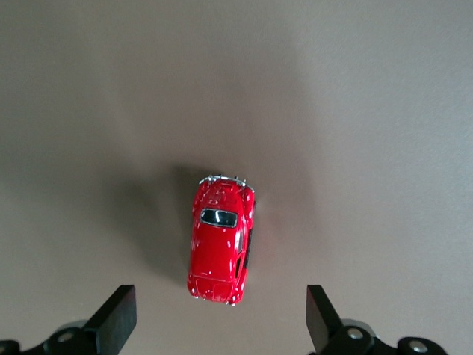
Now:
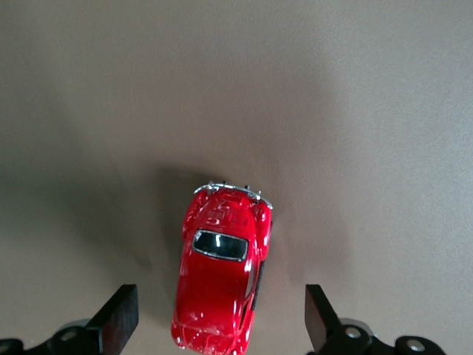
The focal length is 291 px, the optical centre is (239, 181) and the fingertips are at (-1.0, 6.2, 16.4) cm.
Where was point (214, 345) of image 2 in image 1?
[219, 293]
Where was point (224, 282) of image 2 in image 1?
[223, 244]
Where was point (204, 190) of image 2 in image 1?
[206, 181]
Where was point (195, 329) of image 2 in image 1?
[205, 279]
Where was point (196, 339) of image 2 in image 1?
[205, 288]
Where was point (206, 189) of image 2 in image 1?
[207, 180]
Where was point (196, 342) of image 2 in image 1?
[206, 291]
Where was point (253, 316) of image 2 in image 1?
[247, 273]
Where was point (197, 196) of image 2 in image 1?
[201, 185]
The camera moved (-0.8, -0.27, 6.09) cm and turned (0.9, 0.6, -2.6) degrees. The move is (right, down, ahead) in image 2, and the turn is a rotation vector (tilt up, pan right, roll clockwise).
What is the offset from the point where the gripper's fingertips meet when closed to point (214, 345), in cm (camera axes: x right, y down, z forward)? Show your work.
Same point in image 1: (219, 293)
Lens distortion: small
Without the rotation = (219, 293) rotated by (-0.9, -0.6, 2.6) degrees = (211, 297)
Shift in y = 297 - 345 = -48 px
Pixels from centre = 297 - 181 = 116 px
Depth = (focal length × move down - pixels from centre × move ahead) / shift = (291 × (-0.27) - 116 × 6.09) / (-48) = (-78.57 - 706.44) / (-48) = -785.01 / (-48) = 16.4 cm
Right of the camera ≈ -1.4 cm
Down from the camera ≈ 9.4 cm
From the fingertips = (right, down, depth) - fingertips = (-1.4, 9.4, 16.4) - (-1.0, 6.2, 16.4) = (-0.4, 3.2, 0.0) cm
Would the fingertips close on that exact spot? no
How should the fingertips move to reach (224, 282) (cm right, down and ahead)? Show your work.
Same point in image 1: (223, 244)
Lens distortion: small
Without the rotation = (223, 244) rotated by (-0.9, -0.6, 2.6) degrees = (217, 248)
Shift in y = 248 - 282 = -34 px
Pixels from centre = 248 - 181 = 67 px
Depth = (focal length × move down - pixels from centre × move ahead) / shift = (291 × (-0.27) - 67 × 6.09) / (-34) = (-78.57 - 408.03) / (-34) = -486.6 / (-34) = 14.3 cm
Right of the camera = (x - centre x) × depth / focal length = (224 - 239) × 14.3 / 291 = -0.7 cm
Down from the camera = (y - centre y) × depth / focal length = (282 - 181) × 14.3 / 291 = 5.0 cm
From the fingertips = (right, down, depth) - fingertips = (-0.7, 5.0, 14.3) - (-1.0, 6.2, 16.4) = (0.3, -1.2, -2.1) cm
Would the fingertips close on that exact spot? maybe
